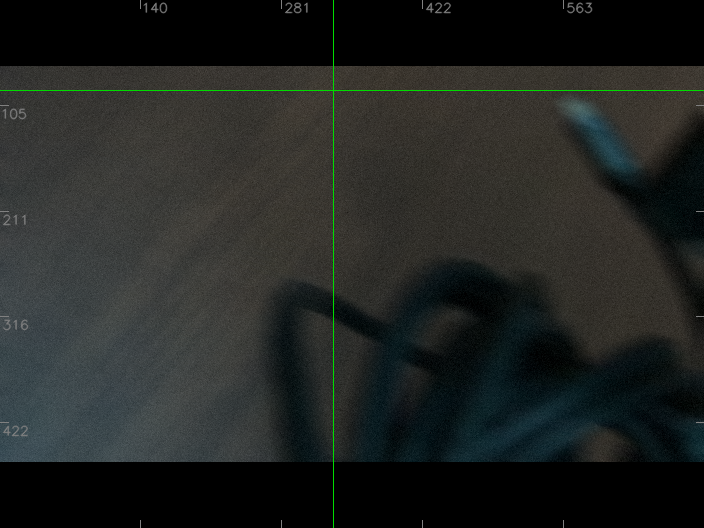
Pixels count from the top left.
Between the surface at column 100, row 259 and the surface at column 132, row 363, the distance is 44 mm.
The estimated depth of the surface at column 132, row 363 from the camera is 282 mm.
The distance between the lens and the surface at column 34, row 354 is 271 mm.
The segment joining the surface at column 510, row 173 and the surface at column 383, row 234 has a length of 88 mm.
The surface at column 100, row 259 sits 293 mm from the camera.
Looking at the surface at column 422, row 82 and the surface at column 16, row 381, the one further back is the surface at column 422, row 82.
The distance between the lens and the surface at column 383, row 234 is 346 mm.
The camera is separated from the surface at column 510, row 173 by 390 mm.
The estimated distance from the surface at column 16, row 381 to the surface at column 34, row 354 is 12 mm.
